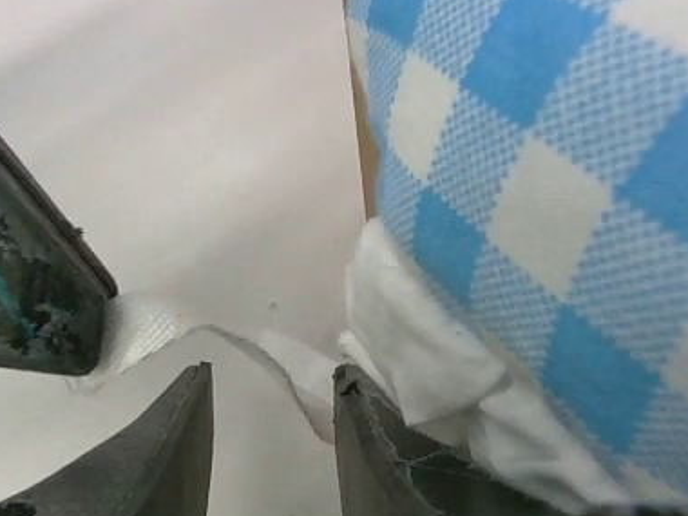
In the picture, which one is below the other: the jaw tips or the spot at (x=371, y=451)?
the spot at (x=371, y=451)
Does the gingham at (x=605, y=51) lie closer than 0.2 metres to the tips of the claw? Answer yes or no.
yes
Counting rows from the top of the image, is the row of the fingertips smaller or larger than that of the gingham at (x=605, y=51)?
larger
